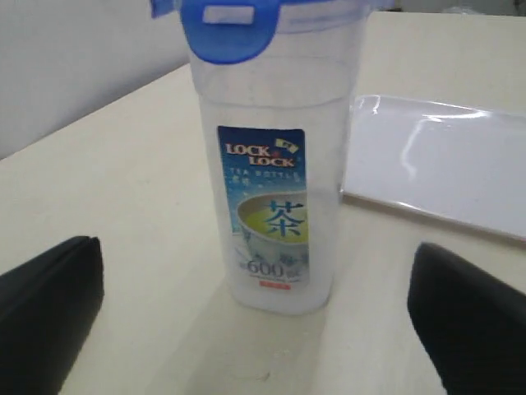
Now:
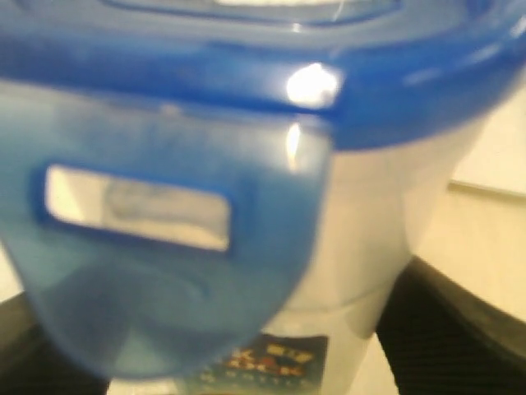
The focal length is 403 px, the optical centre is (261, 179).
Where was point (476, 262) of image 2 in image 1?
out of view
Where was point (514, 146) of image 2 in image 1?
out of view
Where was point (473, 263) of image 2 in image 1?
out of view
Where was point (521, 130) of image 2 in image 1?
out of view
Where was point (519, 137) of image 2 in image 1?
out of view
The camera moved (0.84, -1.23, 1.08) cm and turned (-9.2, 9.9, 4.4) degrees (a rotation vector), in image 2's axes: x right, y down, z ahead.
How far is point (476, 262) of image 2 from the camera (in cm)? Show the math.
Match in image 1: out of view, so can't triangulate
Estimated depth ≈ 22.6 cm
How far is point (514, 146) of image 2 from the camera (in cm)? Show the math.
Match in image 1: out of view, so can't triangulate
Estimated depth ≈ 29.6 cm
